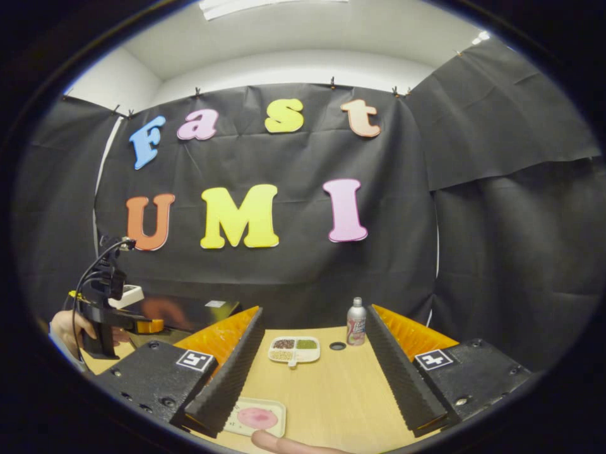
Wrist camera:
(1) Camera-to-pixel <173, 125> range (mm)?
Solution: Approx. 785 millimetres
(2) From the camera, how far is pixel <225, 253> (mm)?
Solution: Approx. 804 millimetres
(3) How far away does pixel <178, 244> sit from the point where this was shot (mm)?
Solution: Approx. 782 millimetres
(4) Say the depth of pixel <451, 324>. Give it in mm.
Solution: Approx. 621 millimetres
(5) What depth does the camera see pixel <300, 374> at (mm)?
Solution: Approx. 397 millimetres
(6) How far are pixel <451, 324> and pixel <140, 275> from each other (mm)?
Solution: Approx. 1468 millimetres
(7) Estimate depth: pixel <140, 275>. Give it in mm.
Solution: Approx. 720 millimetres
